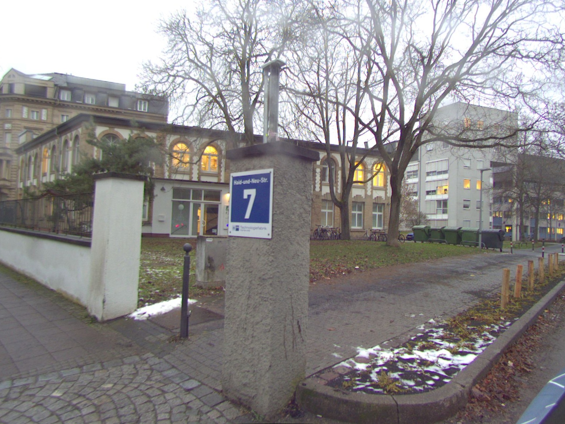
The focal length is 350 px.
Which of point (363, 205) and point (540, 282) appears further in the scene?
point (363, 205)

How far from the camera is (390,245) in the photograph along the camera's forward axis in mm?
16206

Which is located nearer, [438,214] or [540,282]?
[540,282]

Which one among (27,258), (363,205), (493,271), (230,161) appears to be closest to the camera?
(27,258)

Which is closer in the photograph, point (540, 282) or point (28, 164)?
point (540, 282)

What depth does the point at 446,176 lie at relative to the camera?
5496cm

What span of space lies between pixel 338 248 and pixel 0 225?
11.8 metres

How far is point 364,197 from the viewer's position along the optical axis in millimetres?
30472

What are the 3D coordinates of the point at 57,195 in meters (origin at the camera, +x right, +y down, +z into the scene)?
(-4.49, -0.31, 6.95)

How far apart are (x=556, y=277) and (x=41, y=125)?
54.5 metres

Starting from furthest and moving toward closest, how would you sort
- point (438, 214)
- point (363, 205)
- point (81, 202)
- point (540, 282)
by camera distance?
point (438, 214)
point (363, 205)
point (540, 282)
point (81, 202)

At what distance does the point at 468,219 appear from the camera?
2105 inches

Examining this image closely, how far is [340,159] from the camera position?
29.8m

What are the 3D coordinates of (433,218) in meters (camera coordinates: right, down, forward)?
(24.49, 1.09, 56.91)

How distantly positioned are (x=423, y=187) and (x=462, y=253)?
46033 millimetres

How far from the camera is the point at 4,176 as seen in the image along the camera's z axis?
143 ft

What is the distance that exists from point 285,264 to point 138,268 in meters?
3.80

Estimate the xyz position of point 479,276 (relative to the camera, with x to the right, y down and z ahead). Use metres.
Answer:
(5.16, 1.61, 9.24)

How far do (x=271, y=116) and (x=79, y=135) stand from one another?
25727 mm

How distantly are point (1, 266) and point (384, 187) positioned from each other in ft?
91.0

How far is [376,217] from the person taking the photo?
31707 mm

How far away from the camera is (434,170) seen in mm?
57511

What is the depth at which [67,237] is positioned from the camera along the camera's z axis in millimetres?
5821
